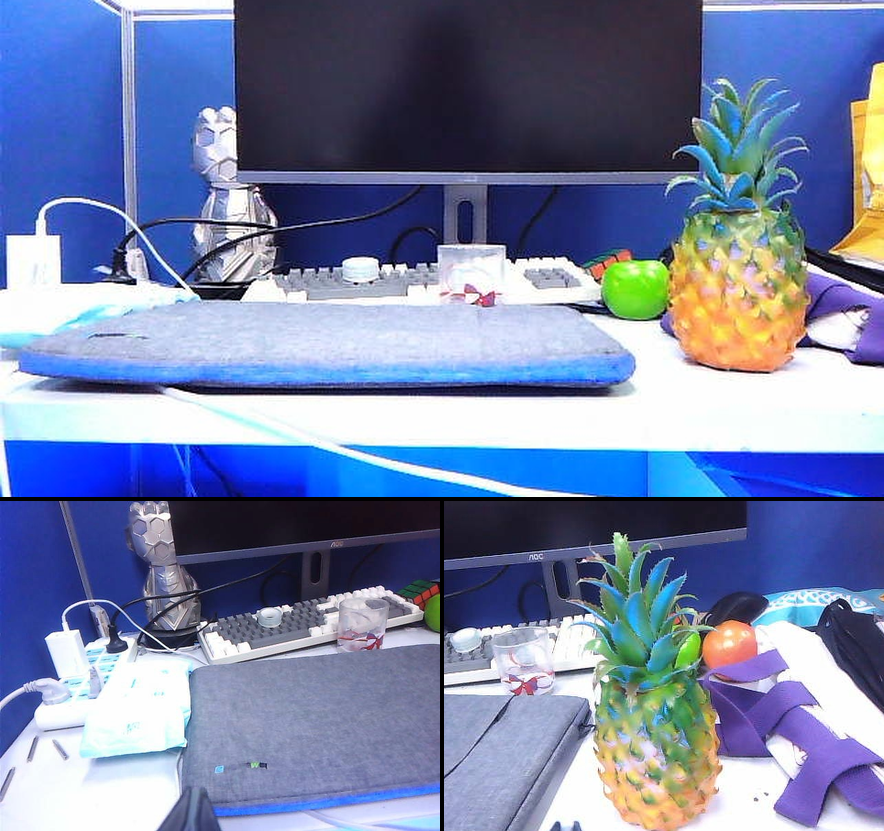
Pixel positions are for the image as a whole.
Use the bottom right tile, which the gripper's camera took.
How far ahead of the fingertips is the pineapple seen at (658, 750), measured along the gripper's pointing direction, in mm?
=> 158 mm.
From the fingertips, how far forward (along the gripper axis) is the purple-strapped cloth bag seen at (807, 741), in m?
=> 0.198 m.
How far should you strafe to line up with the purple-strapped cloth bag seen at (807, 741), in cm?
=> 16.8 cm right.
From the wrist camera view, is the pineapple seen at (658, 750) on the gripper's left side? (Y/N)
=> N.
